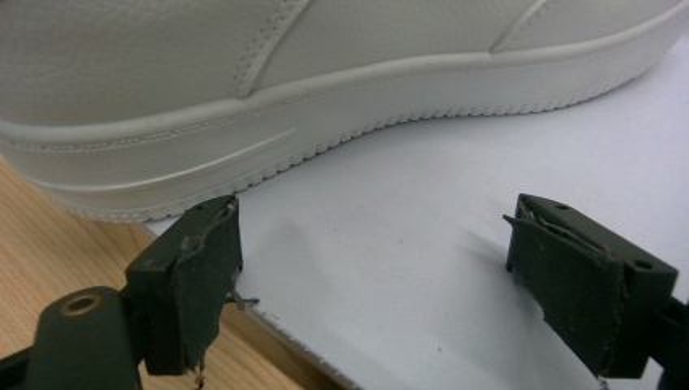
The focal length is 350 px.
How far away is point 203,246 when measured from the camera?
6.9 centimetres

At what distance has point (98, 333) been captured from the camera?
0.051 m

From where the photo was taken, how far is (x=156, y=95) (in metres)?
0.083

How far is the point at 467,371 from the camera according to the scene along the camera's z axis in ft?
0.283

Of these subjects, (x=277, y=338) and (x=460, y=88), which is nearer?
(x=277, y=338)

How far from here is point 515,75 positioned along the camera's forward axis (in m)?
0.124

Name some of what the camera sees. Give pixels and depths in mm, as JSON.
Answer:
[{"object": "stitched white sneaker", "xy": [325, 90], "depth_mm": 102}]

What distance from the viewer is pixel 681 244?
10.7 cm

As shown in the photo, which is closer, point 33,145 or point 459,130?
point 33,145

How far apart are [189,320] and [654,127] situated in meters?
0.175

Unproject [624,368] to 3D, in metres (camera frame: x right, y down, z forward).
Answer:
(0.049, 0.030, 0.061)

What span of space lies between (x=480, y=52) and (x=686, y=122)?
0.097m

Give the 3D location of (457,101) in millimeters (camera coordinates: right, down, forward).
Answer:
(42, -34, 130)

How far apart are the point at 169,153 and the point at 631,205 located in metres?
0.144

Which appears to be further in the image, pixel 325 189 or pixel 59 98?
pixel 325 189

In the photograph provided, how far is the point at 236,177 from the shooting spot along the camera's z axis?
0.373ft

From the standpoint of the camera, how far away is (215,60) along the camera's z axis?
8.2 cm

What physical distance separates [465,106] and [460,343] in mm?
85
